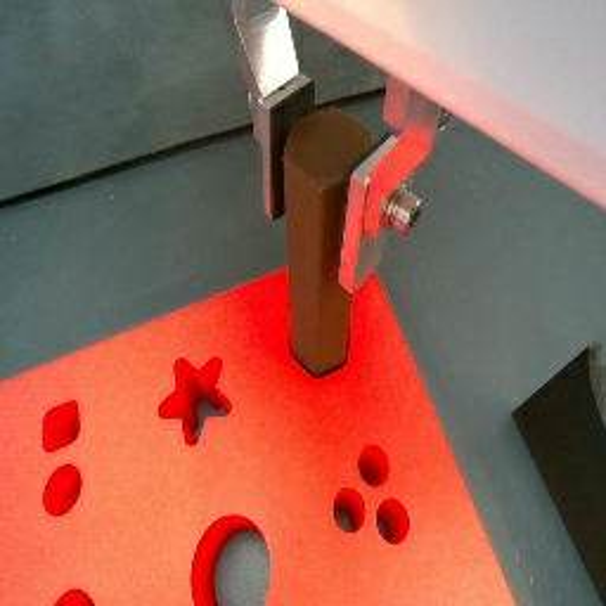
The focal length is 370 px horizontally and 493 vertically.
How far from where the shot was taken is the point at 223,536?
0.193 metres

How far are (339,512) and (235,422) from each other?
0.209 ft

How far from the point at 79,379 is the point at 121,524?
0.213 ft

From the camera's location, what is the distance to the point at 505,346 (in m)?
0.255

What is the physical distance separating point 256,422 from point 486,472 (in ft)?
0.469

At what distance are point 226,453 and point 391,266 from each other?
16.7 cm

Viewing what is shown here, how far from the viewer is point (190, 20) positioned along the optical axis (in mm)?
310

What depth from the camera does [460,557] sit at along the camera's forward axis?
162mm

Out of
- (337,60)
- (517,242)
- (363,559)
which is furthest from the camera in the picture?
(337,60)

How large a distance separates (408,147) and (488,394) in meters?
0.184

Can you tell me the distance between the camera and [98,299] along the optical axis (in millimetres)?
276

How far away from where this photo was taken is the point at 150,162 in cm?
33.3

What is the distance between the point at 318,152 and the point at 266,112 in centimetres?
2.1

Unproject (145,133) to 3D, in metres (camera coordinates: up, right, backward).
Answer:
(0.113, -0.131, -0.322)

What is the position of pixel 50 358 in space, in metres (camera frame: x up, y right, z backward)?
(-0.028, -0.171, -0.257)

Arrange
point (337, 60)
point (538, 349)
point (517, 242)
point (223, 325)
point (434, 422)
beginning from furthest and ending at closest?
point (337, 60), point (517, 242), point (538, 349), point (223, 325), point (434, 422)

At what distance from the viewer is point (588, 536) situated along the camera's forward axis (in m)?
0.196

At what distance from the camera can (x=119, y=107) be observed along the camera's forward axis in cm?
31.3

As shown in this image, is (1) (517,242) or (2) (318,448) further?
(1) (517,242)

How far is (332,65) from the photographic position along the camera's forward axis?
0.340 m

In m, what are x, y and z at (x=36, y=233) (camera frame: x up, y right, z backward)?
(0.045, -0.214, -0.303)

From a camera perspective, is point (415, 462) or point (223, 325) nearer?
point (415, 462)
